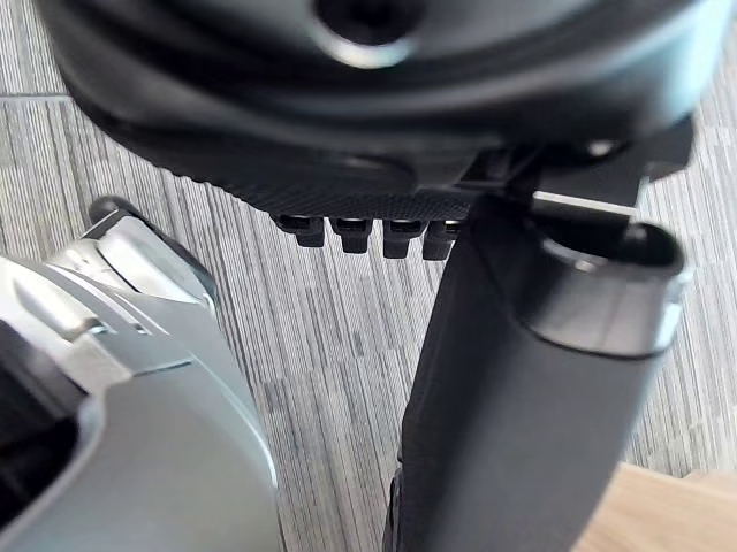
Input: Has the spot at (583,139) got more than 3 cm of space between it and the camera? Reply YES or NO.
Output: YES
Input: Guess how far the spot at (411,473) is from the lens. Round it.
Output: roughly 7 cm
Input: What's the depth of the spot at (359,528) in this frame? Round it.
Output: roughly 61 cm
